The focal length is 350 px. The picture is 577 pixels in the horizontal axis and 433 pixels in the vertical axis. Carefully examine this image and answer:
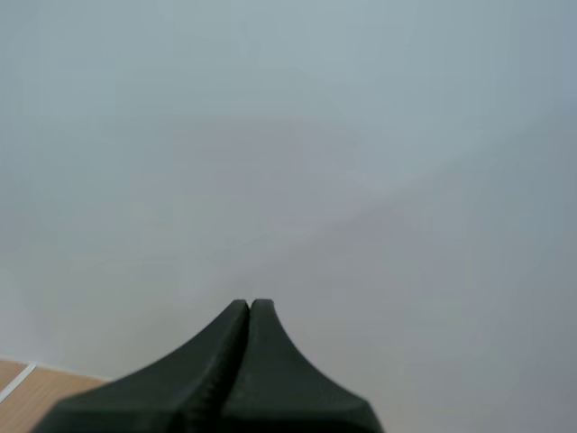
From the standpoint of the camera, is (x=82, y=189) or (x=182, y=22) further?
(x=82, y=189)

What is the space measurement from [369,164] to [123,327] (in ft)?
1.080

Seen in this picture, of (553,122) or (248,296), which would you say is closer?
(553,122)

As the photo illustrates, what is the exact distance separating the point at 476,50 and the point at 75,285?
1.358 ft

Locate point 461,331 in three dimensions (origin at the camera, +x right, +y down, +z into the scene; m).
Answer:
(0.144, 0.094, 0.294)

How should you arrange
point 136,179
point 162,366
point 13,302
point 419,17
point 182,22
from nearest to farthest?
point 162,366, point 419,17, point 182,22, point 136,179, point 13,302

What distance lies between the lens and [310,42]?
205 mm

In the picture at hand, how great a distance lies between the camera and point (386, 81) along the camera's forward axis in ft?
0.678

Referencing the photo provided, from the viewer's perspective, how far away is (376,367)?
1.111ft

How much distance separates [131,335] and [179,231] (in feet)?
0.583

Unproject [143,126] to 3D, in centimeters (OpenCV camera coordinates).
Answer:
(-10.9, -6.9, 25.7)

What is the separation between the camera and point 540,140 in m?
0.204

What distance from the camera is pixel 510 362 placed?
29.9 cm

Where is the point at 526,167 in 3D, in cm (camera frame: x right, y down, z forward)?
(14.5, -3.3, 21.3)

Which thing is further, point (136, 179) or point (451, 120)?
point (136, 179)

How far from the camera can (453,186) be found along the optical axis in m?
0.230

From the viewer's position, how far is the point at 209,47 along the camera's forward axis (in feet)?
0.718

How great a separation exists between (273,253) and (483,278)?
0.536 ft

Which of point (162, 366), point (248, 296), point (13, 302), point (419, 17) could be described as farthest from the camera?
point (13, 302)

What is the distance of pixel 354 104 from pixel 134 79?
15.2cm

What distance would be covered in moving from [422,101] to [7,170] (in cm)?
34.8

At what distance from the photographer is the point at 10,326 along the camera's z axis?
441 millimetres

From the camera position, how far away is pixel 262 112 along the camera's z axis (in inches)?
9.14
